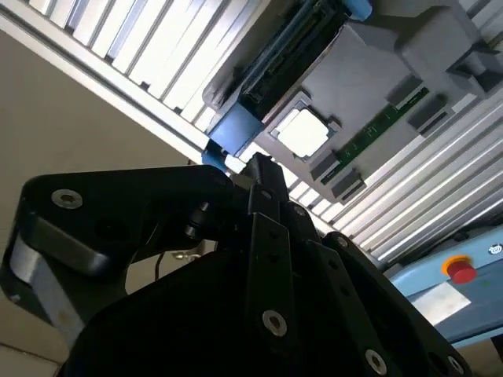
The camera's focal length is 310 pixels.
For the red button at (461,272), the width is 0.027 m.
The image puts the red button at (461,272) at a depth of 0.381 m.
